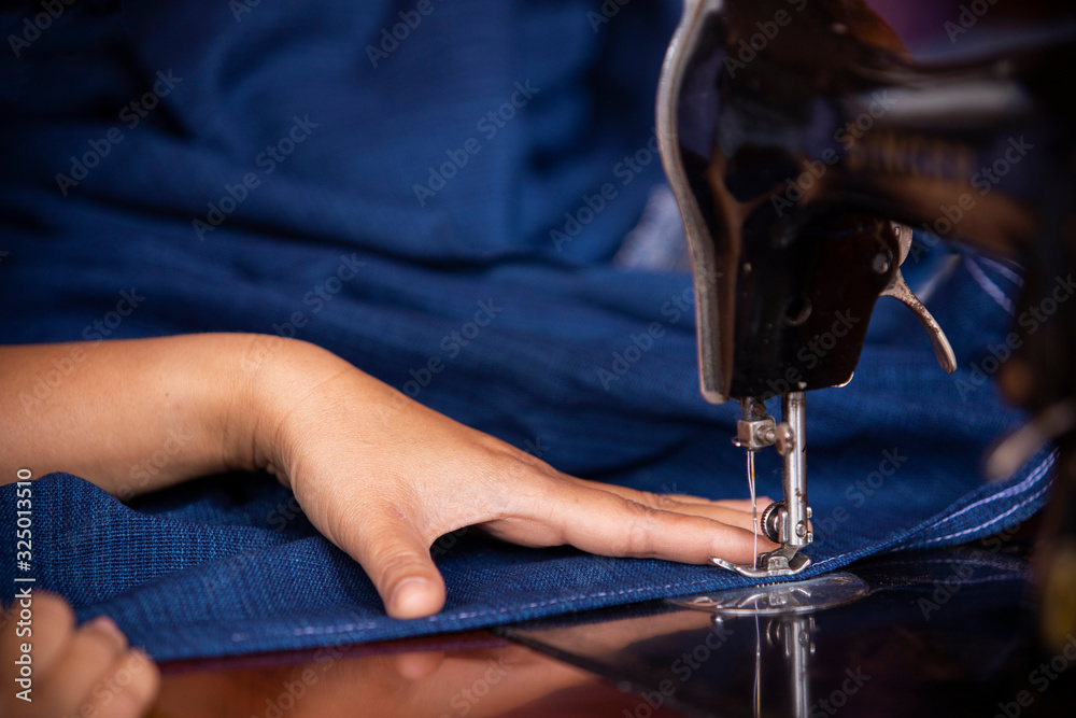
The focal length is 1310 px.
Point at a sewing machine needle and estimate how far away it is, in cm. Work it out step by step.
Position in the image: (753, 502)
Opposite edges: (749, 451), (756, 563)
Apparent size = sqrt((756 - 749)^2 + (563 - 451)^2) = 112 px
Physical size ≈ 3.3 cm
Distance = focal length * physical size / apparent size = 1310 * 3.3 / 112 = 38.6 cm
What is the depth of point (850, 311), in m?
0.374
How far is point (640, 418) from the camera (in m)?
0.491
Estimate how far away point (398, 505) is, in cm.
37.9
